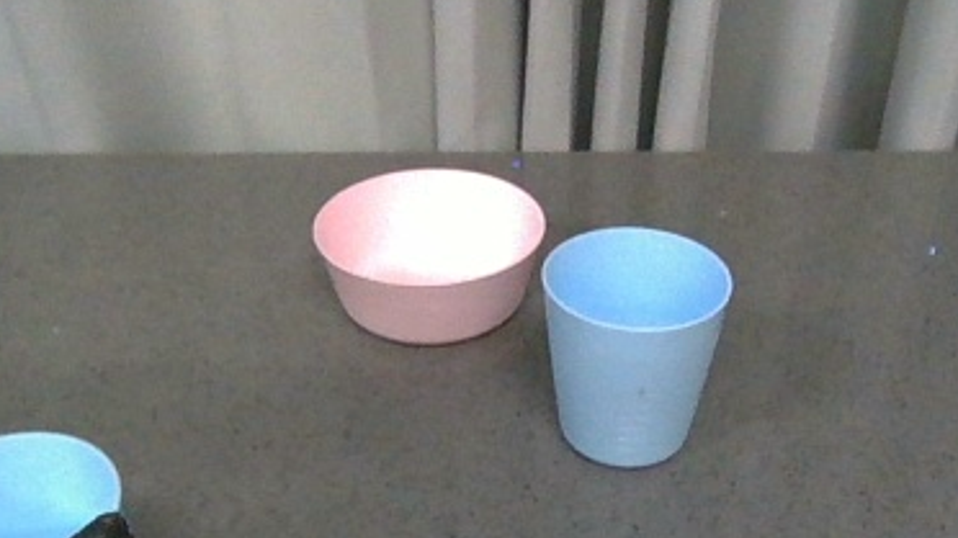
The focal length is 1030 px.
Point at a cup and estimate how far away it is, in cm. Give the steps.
Location: (634, 294)
Endpoints: (637, 227), (637, 464)
Size in the image = 464 - 227 = 237 px
True size ≈ 10.4 cm
Depth = focal length × true size / size in the image = 1030 × 10.4 / 237 = 45.2 cm
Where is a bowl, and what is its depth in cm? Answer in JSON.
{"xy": [428, 250], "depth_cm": 59.1}
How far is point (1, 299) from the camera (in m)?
0.568
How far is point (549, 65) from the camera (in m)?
0.680
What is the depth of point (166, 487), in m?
0.440
